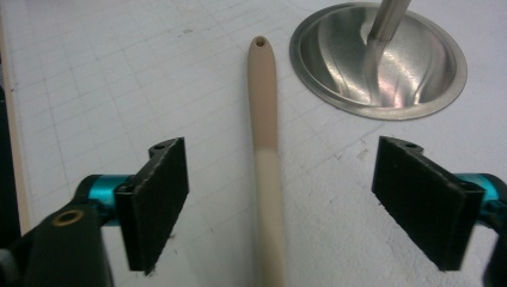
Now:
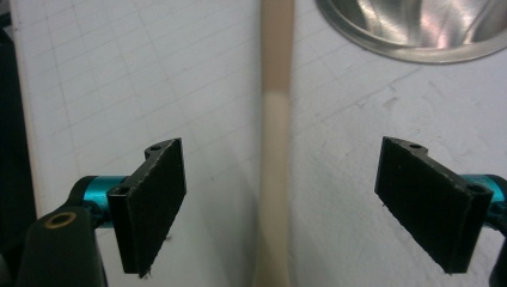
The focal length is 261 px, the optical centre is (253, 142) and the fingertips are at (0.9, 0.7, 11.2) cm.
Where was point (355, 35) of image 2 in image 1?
[328, 96]
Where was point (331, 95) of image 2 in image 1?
[313, 148]
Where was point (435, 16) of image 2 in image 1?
[390, 82]
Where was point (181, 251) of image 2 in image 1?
out of view
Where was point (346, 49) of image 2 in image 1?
[322, 108]
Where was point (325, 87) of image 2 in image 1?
[307, 142]
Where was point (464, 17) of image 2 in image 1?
[411, 83]
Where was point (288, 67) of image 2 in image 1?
[274, 125]
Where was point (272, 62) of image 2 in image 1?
[260, 120]
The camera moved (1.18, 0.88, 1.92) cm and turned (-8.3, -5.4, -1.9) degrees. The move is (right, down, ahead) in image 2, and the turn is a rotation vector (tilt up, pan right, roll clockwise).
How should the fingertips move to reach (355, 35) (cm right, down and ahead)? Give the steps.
In image 1: (328, 96)
Lens distortion: small
With the camera's turn undone = (328, 96) rotated by (8.3, 5.4, 1.9) degrees = (361, 57)
Shift in y = 57 − 35 = 22 px
Pixels from centre = 57 − 142 = -85 px
Depth = (focal length × move down − pixels from centre × move ahead) / shift = (261 × 0.88 − (-85) × 1.92) / 22 = (229.68 − (-163.2)) / 22 = 392.88 / 22 = 17.9 cm
Right of the camera = (x − centre x) × depth / focal length = (355 − 253) × 17.9 / 261 = 7.0 cm
Down from the camera = (y − centre y) × depth / focal length = (35 − 142) × 17.9 / 261 = -7.3 cm
Offset = (right, down, depth) − fingertips = (7.0, -7.3, 17.9) − (0.9, 0.7, 11.2) = (6.1, -8.0, 6.7) cm
Between the fingers? no
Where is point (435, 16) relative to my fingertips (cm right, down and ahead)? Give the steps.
In image 1: (390, 82)
Lens distortion: small
With the camera's turn undone = (390, 82) rotated by (8.3, 5.4, 1.9) degrees = (433, 41)
Shift in y = 41 − 16 = 25 px
Pixels from centre = 41 − 142 = -101 px
Depth = (focal length × move down − pixels from centre × move ahead) / shift = (261 × 0.88 − (-101) × 1.92) / 25 = (229.68 − (-193.92)) / 25 = 423.6 / 25 = 16.9 cm
Right of the camera ≈ 11.9 cm
Down from the camera ≈ -8.4 cm
Offset = (right, down, depth) − fingertips = (11.9, -8.4, 16.9) − (0.9, 0.7, 11.2) = (11.0, -9.1, 5.7) cm
Between the fingers? no
